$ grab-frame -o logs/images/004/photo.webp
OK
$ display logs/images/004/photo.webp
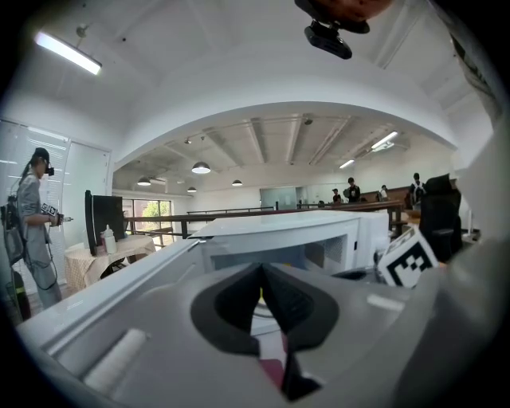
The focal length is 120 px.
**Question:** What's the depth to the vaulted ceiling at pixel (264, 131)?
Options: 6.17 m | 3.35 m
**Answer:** 3.35 m

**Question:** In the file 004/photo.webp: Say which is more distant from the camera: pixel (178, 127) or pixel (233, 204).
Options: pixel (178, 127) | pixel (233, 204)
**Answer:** pixel (233, 204)

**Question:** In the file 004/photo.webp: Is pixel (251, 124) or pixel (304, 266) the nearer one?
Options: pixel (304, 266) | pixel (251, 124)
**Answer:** pixel (304, 266)

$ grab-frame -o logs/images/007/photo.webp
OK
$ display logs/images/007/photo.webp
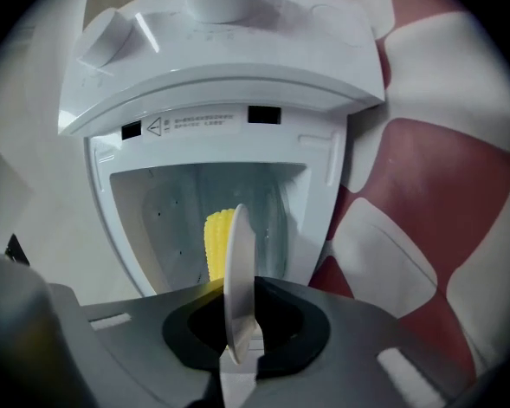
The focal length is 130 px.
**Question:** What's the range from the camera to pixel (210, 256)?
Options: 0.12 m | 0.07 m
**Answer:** 0.12 m

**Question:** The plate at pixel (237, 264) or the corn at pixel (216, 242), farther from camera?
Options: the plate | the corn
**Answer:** the corn

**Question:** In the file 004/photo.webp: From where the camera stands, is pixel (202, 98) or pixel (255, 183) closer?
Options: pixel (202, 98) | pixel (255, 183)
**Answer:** pixel (202, 98)

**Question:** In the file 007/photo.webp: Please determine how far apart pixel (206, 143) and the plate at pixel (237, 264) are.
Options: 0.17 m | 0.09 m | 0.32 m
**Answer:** 0.09 m

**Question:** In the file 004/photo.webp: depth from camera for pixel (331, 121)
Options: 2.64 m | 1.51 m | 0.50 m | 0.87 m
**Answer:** 2.64 m

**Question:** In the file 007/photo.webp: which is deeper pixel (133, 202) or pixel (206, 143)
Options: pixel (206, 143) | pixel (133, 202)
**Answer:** pixel (133, 202)

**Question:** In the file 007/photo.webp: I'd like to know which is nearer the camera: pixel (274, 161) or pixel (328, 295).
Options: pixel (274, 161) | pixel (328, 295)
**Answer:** pixel (328, 295)

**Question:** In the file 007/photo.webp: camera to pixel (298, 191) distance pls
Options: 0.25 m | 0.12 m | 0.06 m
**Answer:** 0.12 m

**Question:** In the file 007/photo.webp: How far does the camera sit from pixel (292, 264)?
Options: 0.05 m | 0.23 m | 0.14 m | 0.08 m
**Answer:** 0.14 m

